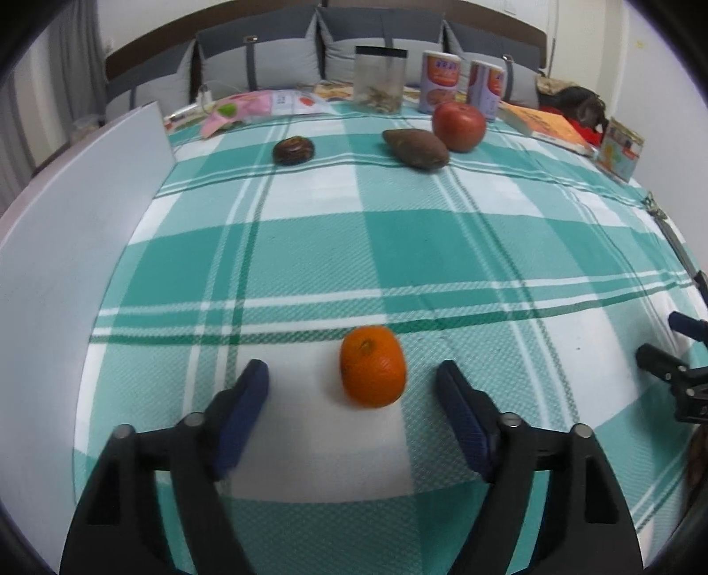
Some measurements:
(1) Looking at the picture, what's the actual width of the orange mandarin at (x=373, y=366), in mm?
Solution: 24 mm
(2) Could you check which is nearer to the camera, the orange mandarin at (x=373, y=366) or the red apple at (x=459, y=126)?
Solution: the orange mandarin
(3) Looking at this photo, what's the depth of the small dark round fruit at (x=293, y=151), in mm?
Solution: 239 mm
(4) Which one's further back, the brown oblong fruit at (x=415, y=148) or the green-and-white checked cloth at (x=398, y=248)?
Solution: the brown oblong fruit
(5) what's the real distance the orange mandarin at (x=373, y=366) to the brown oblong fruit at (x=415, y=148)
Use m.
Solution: 0.209 m
